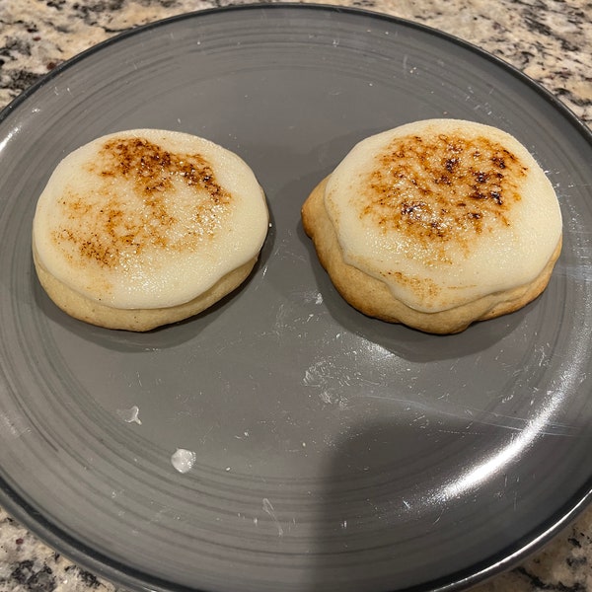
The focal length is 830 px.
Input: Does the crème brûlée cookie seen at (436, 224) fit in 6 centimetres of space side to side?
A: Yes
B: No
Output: B
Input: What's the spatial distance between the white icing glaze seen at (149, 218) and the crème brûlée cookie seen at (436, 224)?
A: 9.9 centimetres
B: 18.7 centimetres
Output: A
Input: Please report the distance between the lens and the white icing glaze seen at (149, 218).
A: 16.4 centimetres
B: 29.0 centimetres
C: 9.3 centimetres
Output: B
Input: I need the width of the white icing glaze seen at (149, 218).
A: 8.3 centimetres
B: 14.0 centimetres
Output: A
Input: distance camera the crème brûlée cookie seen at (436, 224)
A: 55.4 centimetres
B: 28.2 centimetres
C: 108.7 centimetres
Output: B
